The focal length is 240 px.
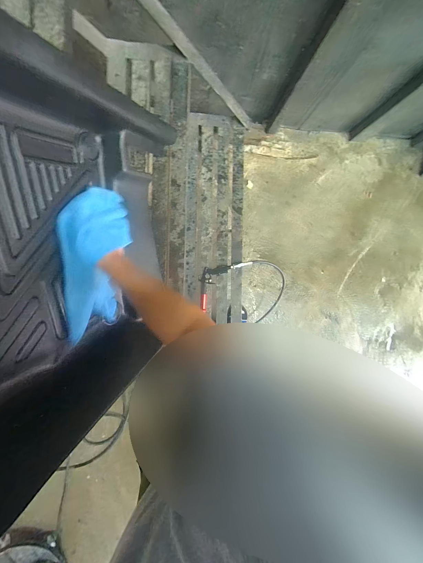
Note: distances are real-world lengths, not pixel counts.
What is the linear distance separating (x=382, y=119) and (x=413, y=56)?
357 mm

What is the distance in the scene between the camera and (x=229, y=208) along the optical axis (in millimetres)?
1061

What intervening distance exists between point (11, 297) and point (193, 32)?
1.044 m

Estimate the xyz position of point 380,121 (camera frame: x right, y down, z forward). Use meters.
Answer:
(0.910, -0.864, 1.266)

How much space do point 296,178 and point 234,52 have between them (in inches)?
27.21

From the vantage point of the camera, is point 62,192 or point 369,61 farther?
point 369,61

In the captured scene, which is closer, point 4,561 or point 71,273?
point 71,273

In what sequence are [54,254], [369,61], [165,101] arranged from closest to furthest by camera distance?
[54,254] < [165,101] < [369,61]

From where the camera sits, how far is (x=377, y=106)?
1178 millimetres

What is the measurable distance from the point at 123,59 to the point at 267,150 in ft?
2.761

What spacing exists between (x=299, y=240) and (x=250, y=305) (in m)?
0.472

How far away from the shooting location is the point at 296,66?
0.926m

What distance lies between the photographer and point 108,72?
2.399 feet

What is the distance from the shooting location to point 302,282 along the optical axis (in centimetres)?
140.6

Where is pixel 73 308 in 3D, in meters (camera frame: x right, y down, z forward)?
(-0.293, 0.057, 0.502)

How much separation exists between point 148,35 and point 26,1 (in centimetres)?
49.6

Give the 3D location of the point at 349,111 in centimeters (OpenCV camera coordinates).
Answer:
(71.8, -88.3, 122.2)

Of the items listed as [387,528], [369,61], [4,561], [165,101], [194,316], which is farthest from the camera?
[4,561]

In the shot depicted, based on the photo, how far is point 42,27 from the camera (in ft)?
1.486

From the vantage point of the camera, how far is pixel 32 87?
1.255 feet

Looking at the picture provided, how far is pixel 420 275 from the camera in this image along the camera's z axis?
1.505 metres

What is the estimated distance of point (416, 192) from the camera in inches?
56.34

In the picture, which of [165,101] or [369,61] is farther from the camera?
[369,61]
